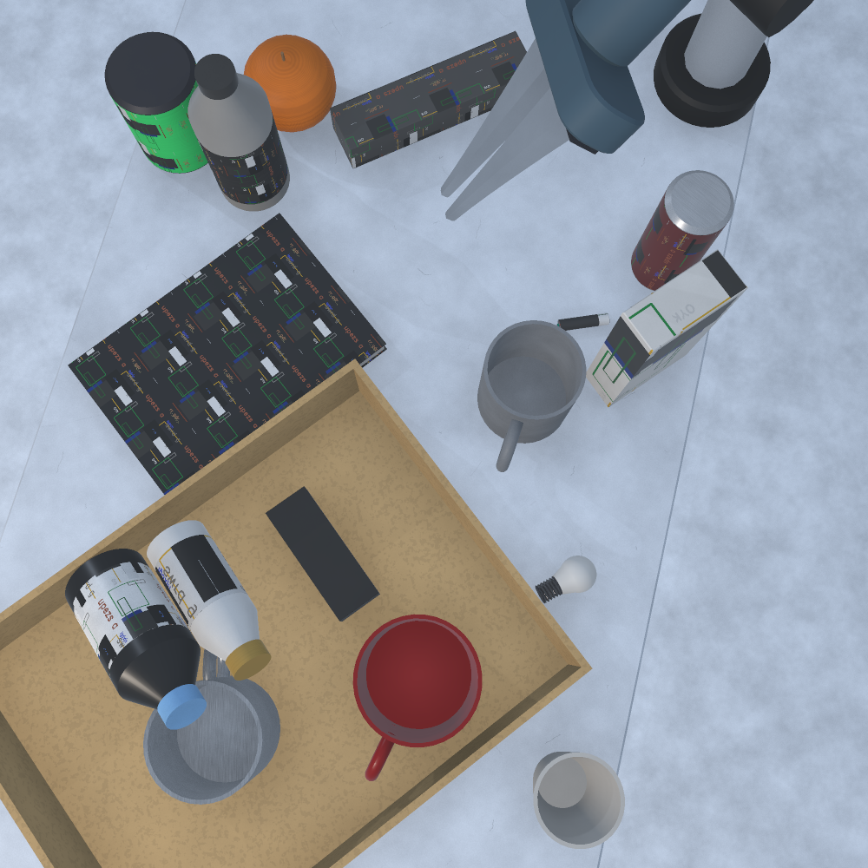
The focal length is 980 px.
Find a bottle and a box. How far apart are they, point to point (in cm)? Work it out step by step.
Bottle: pixel (138, 634), depth ≈ 67.2 cm
Box: pixel (426, 101), depth ≈ 86.7 cm
Offset in the image plane ≈ 47.4 cm
Depth offset = 86.7 - 67.2 = 19.5 cm
Distance = √(offset in the image plane² + depth offset²) = √(47.4² + 19.5²) = 51.3 cm
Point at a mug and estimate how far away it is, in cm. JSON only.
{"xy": [416, 684], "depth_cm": 79.5}
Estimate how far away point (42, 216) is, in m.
1.548
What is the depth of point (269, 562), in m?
0.818
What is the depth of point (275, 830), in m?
0.776
